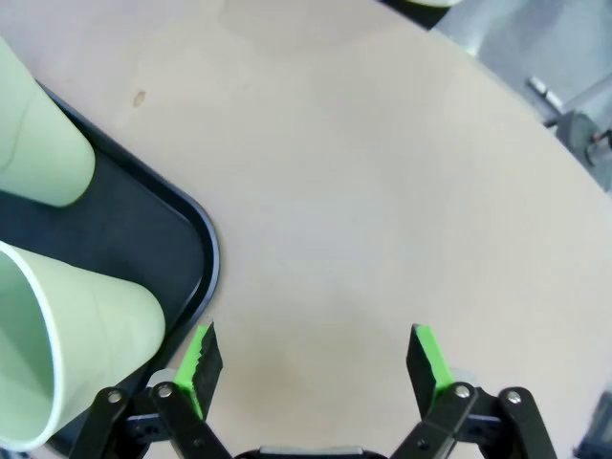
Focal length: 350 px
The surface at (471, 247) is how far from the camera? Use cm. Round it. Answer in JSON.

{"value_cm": 28}

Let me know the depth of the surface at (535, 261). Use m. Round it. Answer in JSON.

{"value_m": 0.28}

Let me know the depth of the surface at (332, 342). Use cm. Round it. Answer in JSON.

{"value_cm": 25}

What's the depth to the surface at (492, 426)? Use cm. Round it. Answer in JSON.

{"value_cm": 8}

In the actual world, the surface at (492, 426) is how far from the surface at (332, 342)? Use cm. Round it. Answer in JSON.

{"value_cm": 18}

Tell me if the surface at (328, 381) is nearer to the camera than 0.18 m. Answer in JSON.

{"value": false}

